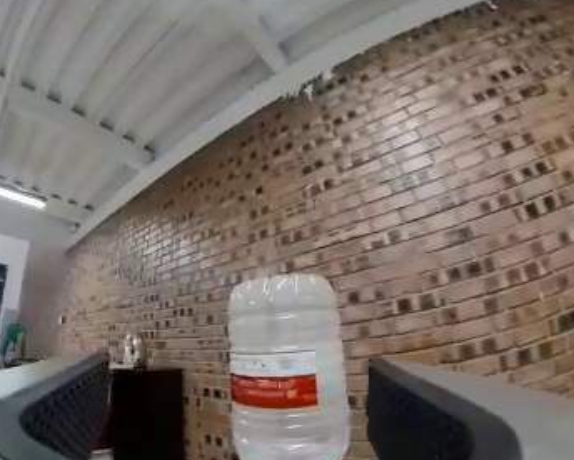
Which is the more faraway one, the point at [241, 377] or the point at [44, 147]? The point at [44, 147].
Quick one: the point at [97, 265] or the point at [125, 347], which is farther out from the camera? The point at [97, 265] is farther.
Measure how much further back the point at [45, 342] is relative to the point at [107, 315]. Close to 0.75 m.
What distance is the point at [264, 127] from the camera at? Approximately 1.41 m.
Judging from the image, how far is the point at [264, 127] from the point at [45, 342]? That's roughly 4.15 m.
